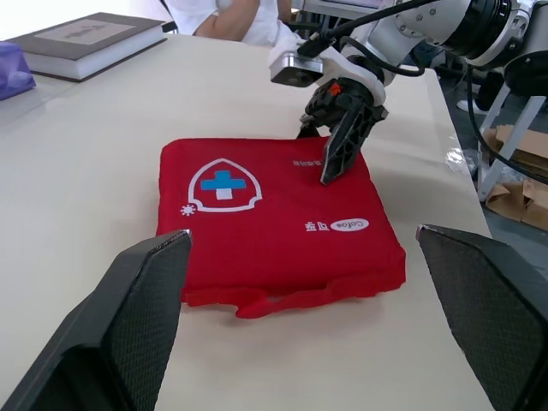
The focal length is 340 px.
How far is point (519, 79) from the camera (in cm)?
29.8
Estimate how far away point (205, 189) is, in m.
0.26
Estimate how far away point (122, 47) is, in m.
0.59
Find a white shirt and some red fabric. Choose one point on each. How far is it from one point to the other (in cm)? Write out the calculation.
White shirt: pixel (189, 13), depth: about 94.2 cm
Red fabric: pixel (259, 259), depth: about 21.5 cm
Offset in the image plane: about 63.5 cm
Depth offset = 94.2 - 21.5 = 72.7 cm
Total distance = sqrt(offset in the image plane^2 + depth offset^2) = sqrt(63.5^2 + 72.7^2) = 96.5 cm
